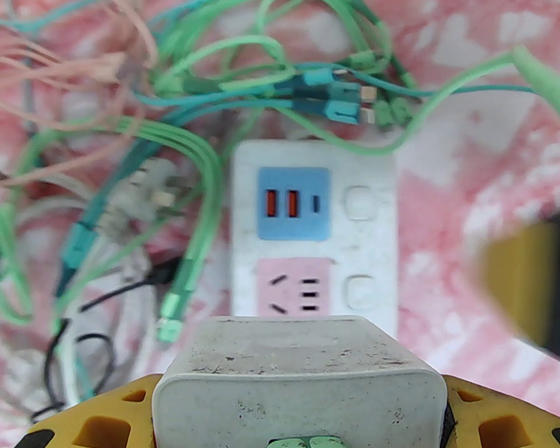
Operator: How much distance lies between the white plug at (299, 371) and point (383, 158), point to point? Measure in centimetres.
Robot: Around 15.1 cm, point to point.
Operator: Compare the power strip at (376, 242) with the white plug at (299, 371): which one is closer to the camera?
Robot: The white plug, I think.
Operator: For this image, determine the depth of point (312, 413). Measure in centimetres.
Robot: It's about 7.0 cm away.
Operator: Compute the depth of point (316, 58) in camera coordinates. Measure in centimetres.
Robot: It's about 23.8 cm away.
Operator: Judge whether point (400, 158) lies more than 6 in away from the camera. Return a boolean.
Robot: True
